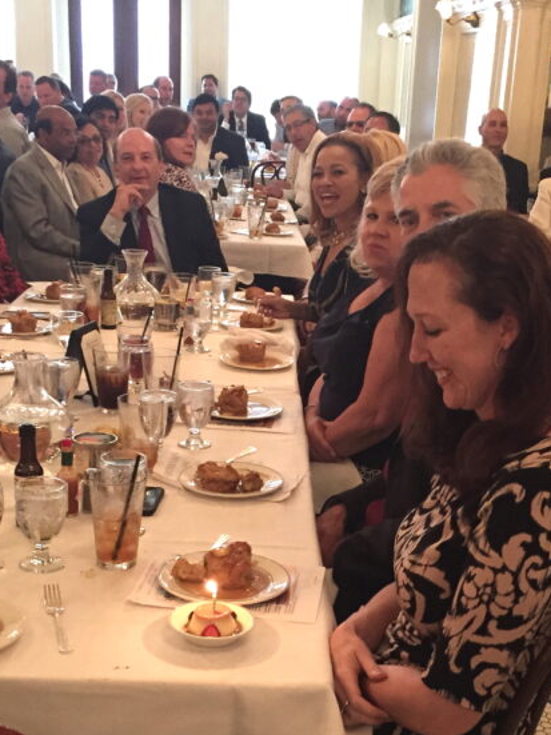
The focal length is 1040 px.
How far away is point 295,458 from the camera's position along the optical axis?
2321 mm

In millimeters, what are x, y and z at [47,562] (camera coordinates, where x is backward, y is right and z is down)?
(-1701, -373, 320)

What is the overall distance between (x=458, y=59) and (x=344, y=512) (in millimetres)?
9317

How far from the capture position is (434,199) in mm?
2639

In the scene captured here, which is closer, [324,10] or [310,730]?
[310,730]

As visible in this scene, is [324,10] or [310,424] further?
[324,10]

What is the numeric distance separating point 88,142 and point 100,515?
16.1ft

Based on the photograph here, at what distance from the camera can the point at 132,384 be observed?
2608 mm

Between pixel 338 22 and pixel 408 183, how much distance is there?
13301 millimetres

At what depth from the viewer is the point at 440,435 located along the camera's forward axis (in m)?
1.73

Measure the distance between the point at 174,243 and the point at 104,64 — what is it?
10.9 metres

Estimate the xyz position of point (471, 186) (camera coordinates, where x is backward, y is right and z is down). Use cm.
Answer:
(-263, 49, -45)

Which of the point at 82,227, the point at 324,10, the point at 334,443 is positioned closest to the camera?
the point at 334,443

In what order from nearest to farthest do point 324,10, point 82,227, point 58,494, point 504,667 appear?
point 504,667 < point 58,494 < point 82,227 < point 324,10

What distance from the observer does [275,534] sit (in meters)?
1.88

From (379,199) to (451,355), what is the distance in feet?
5.03

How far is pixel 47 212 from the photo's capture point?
5.37 m

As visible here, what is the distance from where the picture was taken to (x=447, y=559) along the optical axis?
1.50 meters

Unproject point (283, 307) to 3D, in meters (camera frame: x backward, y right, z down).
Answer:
(-4.18, 0.03, -0.23)

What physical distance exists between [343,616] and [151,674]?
870mm

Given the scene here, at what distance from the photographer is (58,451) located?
2.15m

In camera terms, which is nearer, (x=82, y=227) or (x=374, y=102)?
(x=82, y=227)

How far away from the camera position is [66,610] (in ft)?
5.06
